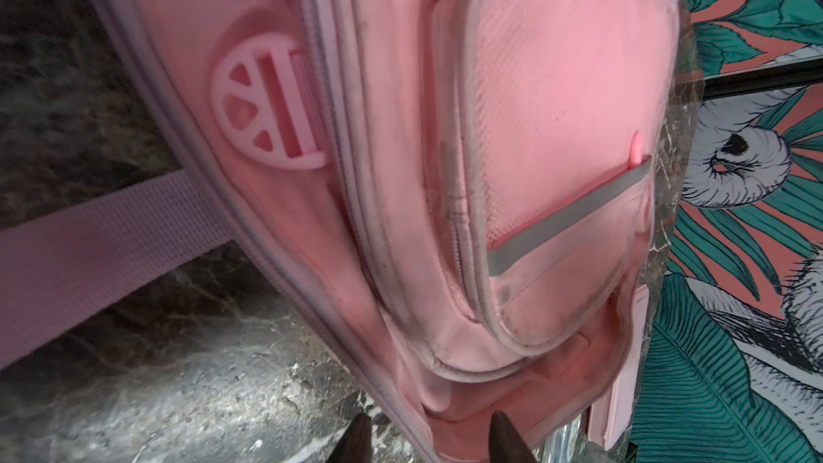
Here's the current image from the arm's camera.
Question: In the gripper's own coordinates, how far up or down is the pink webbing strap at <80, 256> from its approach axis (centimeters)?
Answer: Up 4.8 cm

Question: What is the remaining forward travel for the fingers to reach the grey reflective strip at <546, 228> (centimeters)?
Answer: 5.9 cm

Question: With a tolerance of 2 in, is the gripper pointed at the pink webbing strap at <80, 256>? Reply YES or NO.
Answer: NO

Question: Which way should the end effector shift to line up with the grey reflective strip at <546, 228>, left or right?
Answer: Right

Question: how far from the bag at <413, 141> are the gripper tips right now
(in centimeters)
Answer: 8.0 cm

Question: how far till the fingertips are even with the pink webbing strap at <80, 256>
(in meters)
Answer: 0.017 m

